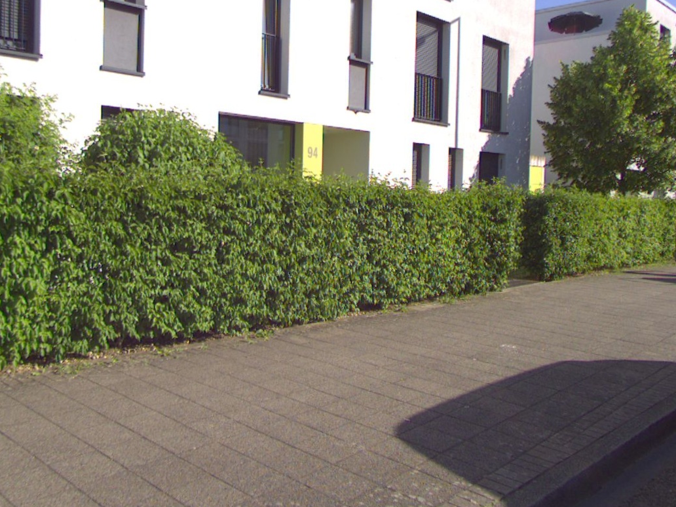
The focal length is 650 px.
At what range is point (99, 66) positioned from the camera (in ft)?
28.2

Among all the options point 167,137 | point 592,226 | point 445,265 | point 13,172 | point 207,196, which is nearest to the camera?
point 13,172

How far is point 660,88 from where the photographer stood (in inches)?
688

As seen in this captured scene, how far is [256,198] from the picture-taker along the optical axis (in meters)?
6.13

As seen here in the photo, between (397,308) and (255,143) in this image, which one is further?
(255,143)

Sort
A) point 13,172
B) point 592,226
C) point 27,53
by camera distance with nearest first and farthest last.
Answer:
point 13,172
point 27,53
point 592,226

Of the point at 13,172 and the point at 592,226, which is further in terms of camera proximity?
the point at 592,226

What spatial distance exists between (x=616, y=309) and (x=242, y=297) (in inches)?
201

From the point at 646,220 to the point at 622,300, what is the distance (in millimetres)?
6224

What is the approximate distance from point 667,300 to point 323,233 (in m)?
5.45

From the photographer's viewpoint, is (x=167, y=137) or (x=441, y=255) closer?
(x=167, y=137)

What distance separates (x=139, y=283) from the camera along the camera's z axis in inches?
207

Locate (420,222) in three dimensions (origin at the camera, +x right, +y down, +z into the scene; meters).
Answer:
(0.99, -0.38, 8.24)

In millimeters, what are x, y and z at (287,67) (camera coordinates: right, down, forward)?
(-911, -3237, 11564)

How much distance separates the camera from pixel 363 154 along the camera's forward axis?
1372cm

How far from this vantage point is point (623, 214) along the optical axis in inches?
560

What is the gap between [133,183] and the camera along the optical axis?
514 centimetres

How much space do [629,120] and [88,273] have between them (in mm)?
15475

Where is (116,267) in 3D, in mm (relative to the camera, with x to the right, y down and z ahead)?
(-1804, 119, 5136)

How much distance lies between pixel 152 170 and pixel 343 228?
2.14m

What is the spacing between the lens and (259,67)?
430 inches

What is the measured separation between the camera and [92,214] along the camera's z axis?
4.90 meters

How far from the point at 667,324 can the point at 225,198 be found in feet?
17.4
